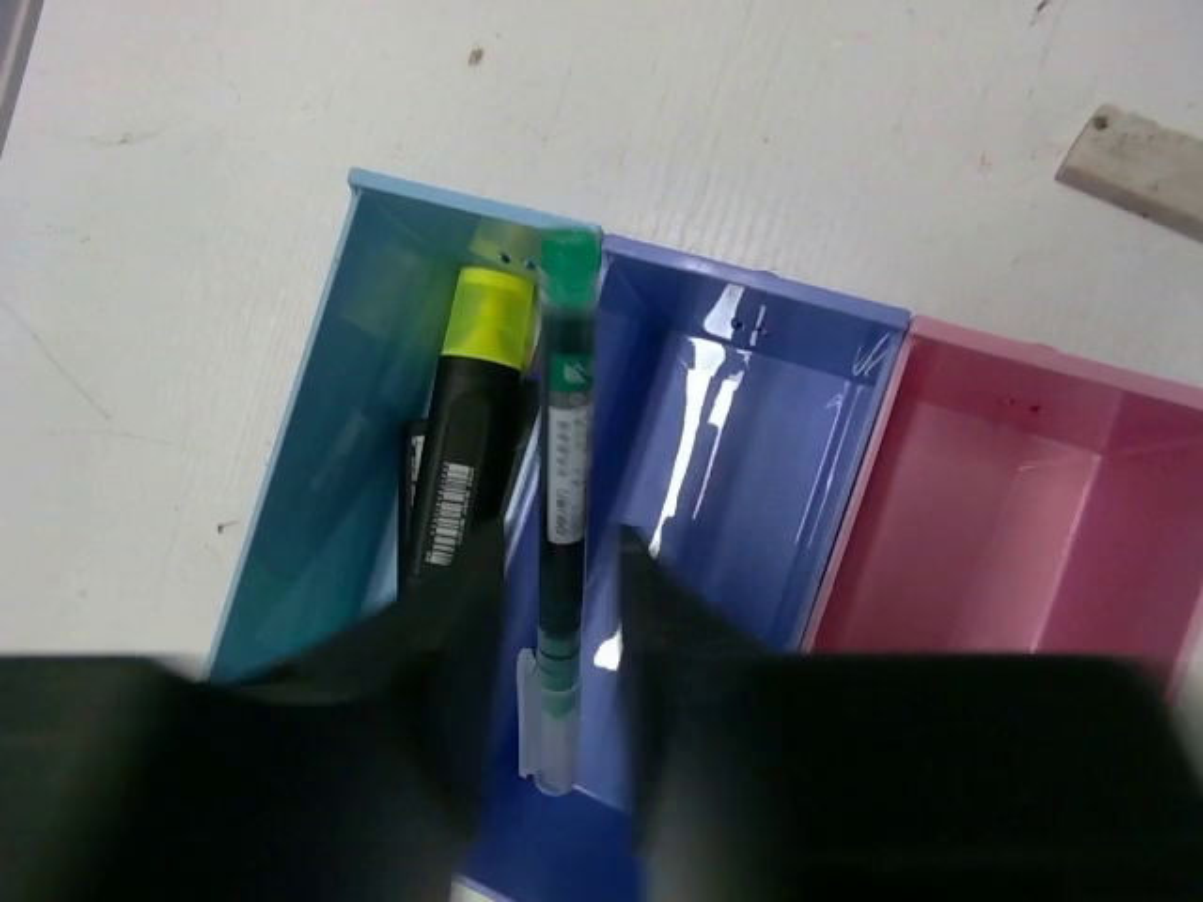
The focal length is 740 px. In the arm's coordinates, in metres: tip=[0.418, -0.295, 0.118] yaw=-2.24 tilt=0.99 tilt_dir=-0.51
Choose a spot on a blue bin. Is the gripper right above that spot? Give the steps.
Blue bin: pixel (741, 380)
Where the gripper would land: (646, 532)
Error right in the image ≈ 0.032 m
Error up in the image ≈ 0.050 m
Image right, in the arm's axes = (cos(yaw), sin(yaw)) = (cos(-2.24), sin(-2.24)) = (-0.620, -0.784)
Image up, in the arm's axes = (-sin(yaw), cos(yaw)) = (0.784, -0.620)
Move = error right · image right + error up · image up = 0.032 · (-0.620, -0.784) + 0.050 · (0.784, -0.620) = (0.019, -0.056) m
Target = tip + move = (0.418, -0.295) + (0.019, -0.056) = (0.437, -0.351) m
Length of the move = √(0.019² + (-0.056)²) = 0.059 m
Lined up (within 0.02 m)? 0.059 ≥ 0.02, so no
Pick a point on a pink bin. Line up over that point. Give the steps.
Pink bin: pixel (1025, 517)
Where the gripper would land: (646, 532)
Error right in the image ≈ 0.115 m
Error up in the image ≈ 0.005 m
Image right, in the arm's axes = (cos(yaw), sin(yaw)) = (cos(-2.24), sin(-2.24)) = (-0.620, -0.784)
Image up, in the arm's axes = (-sin(yaw), cos(yaw)) = (0.784, -0.620)
Move = error right · image right + error up · image up = 0.115 · (-0.620, -0.784) + 0.005 · (0.784, -0.620) = (-0.067, -0.093) m
Target = tip + move = (0.418, -0.295) + (-0.067, -0.093) = (0.351, -0.388) m
Length of the move = √((-0.067)² + (-0.093)²) = 0.115 m
Already lined up (within 0.02 m)? 0.115 ≥ 0.02, so no
